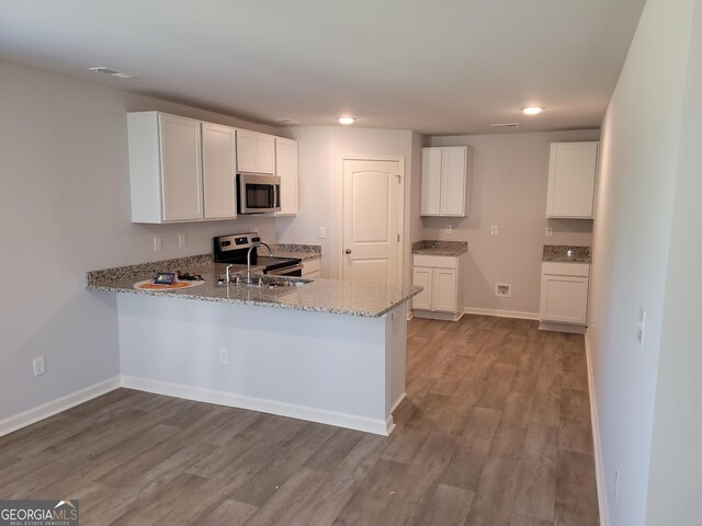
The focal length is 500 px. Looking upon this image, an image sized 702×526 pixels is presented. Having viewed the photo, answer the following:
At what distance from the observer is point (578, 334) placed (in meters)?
5.79

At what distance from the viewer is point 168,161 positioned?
3928 mm

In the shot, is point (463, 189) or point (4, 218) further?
point (463, 189)

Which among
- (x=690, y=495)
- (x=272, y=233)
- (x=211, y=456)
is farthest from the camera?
(x=272, y=233)

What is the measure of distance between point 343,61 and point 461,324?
3951mm

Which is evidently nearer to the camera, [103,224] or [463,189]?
[103,224]

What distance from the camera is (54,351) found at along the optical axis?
11.6ft

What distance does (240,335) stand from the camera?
366 cm

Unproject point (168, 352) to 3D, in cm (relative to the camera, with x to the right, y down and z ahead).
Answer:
(-143, 70, 390)

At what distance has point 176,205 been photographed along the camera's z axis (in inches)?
159

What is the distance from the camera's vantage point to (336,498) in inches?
102

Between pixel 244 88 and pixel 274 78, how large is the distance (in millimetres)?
426

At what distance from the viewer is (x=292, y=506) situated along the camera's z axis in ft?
8.27

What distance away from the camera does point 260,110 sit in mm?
4668

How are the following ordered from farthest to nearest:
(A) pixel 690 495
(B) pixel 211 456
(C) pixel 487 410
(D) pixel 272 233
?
(D) pixel 272 233
(C) pixel 487 410
(B) pixel 211 456
(A) pixel 690 495

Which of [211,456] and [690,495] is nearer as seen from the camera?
[690,495]

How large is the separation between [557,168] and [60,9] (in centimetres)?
507

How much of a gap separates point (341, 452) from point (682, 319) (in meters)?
2.22

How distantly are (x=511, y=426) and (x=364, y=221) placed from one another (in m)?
3.13

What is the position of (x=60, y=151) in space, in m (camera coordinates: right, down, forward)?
(-2.02, -0.77, 3.46)

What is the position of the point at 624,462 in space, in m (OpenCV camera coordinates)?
(1.03, 0.75, 1.88)

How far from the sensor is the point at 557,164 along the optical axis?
5711 millimetres

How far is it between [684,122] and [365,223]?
15.5 ft
